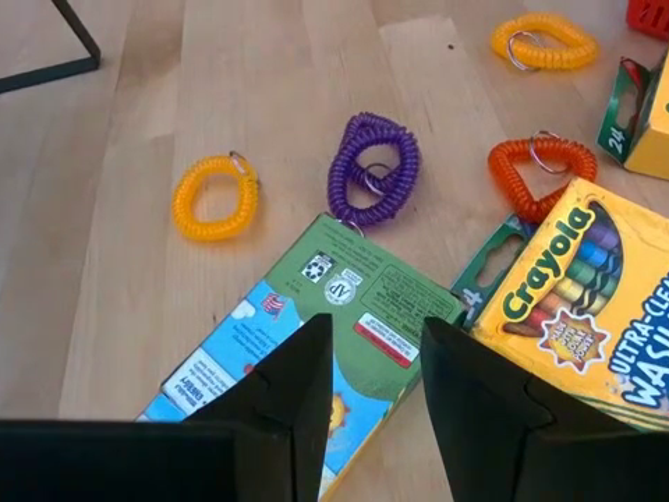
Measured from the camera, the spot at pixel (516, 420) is 61 mm away.
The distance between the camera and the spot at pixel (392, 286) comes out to 178 mm.
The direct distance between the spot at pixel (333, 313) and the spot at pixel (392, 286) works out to 25 mm.
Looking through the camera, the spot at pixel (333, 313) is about 175 mm away.
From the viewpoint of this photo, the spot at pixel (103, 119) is 308 mm away.
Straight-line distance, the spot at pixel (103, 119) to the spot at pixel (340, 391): 260 mm.
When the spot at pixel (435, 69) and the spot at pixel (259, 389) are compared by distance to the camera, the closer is the spot at pixel (259, 389).
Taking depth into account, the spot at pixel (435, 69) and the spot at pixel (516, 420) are 263 mm apart.
